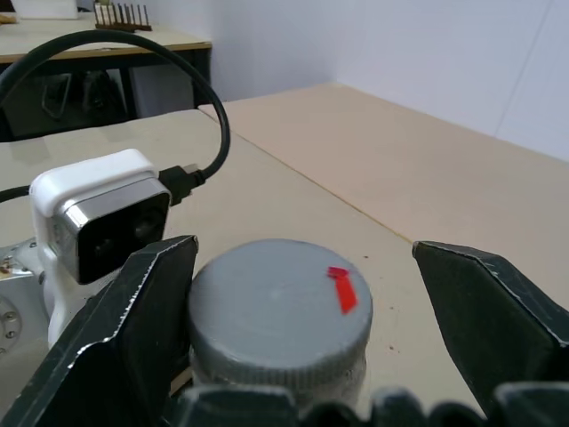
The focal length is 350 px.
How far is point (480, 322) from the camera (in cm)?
7.2
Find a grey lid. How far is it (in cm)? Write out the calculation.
Pixel: (269, 324)
Endpoints: (189, 304), (371, 321)
Size in pixels = √((371 − 189)² + (321 − 304)²) = 183 px
Real size ≈ 4.2 cm
Distance = focal length × real size / size in pixels = 350 × 4.2 / 183 = 8.0 cm
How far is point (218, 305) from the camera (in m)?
0.082
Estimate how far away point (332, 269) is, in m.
0.089
